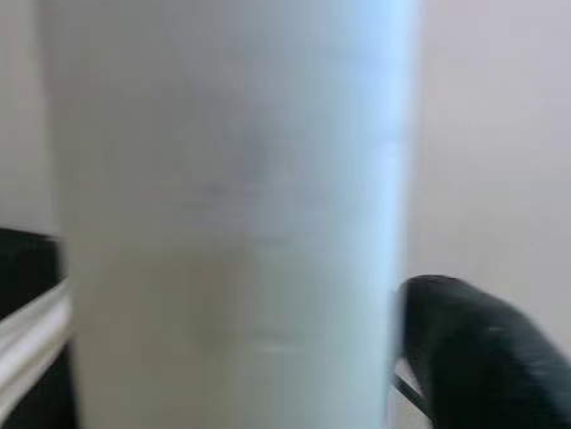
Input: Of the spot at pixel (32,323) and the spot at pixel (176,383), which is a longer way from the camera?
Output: The spot at pixel (32,323) is further.
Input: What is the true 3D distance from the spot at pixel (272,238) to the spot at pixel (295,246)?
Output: I get 3 mm.
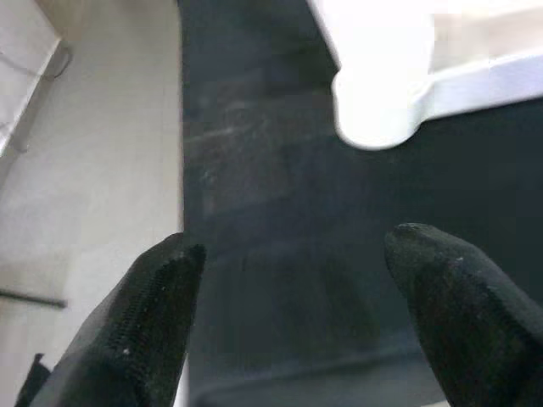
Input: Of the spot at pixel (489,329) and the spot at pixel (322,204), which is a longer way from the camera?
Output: The spot at pixel (322,204) is further.
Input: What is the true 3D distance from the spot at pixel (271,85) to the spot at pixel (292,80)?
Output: I get 19 mm.
